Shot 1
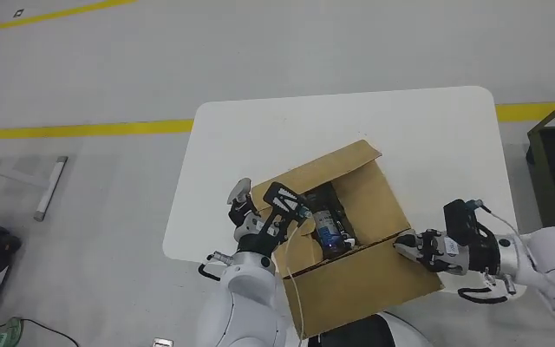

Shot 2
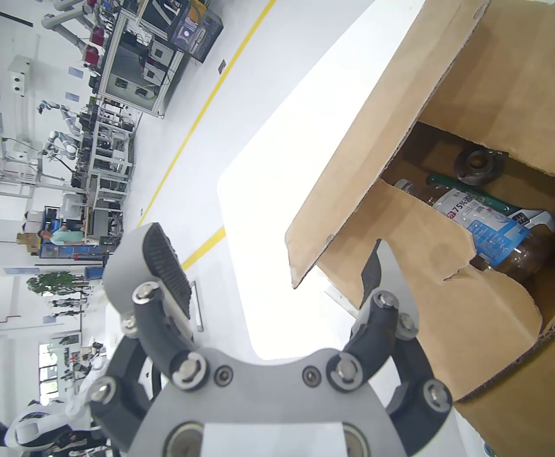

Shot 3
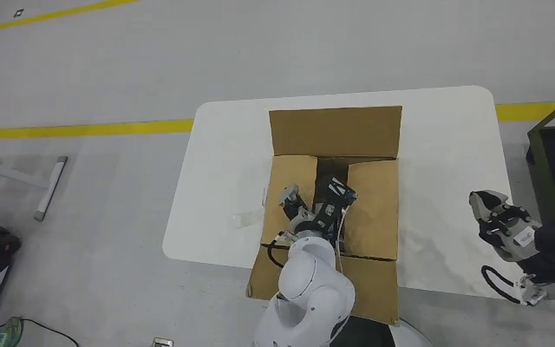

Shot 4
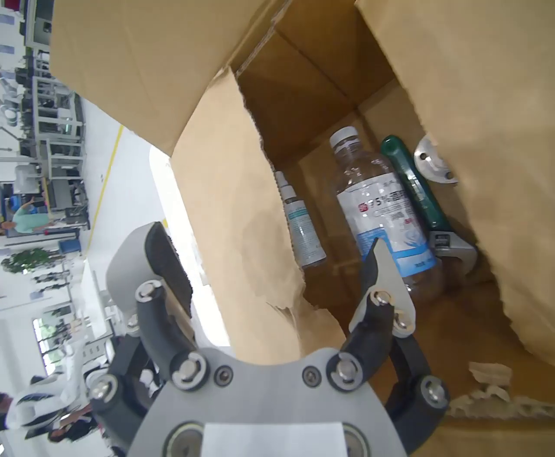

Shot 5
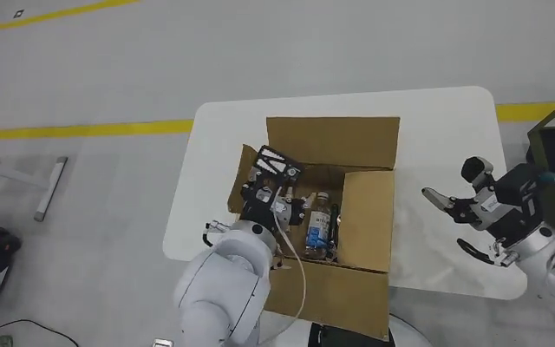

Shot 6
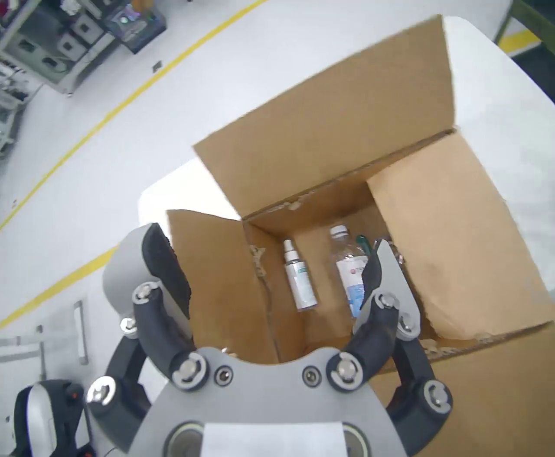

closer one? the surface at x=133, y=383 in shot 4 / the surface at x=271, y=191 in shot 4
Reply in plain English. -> The surface at x=133, y=383 in shot 4, by the look of it.
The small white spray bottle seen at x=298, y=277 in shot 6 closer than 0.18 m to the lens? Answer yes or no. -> No
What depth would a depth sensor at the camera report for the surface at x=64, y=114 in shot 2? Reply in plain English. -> About 3.81 m.
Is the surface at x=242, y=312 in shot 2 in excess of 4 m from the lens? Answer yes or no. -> No
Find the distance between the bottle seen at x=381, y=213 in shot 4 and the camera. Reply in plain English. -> Looks like 0.18 m.
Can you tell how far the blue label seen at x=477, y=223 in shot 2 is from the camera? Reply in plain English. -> The camera is 0.22 m from the blue label seen at x=477, y=223 in shot 2.
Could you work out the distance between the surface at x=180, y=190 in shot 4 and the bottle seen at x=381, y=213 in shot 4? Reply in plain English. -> Roughly 0.19 m.
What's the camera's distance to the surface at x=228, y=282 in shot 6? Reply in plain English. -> Approximately 0.26 m.
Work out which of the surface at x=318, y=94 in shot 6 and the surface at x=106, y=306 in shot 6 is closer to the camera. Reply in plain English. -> The surface at x=318, y=94 in shot 6 is nearer.
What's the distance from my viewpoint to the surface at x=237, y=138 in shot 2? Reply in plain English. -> Approximately 1.74 m.
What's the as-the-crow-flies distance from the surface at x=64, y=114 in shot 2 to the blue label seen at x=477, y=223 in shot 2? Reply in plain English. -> About 6.12 m, straight-line.
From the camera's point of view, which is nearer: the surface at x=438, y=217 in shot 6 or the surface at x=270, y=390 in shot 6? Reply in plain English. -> The surface at x=270, y=390 in shot 6 is closest.
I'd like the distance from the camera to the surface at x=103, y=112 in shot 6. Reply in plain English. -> 2.05 m or so.
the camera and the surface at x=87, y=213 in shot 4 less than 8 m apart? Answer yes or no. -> Yes
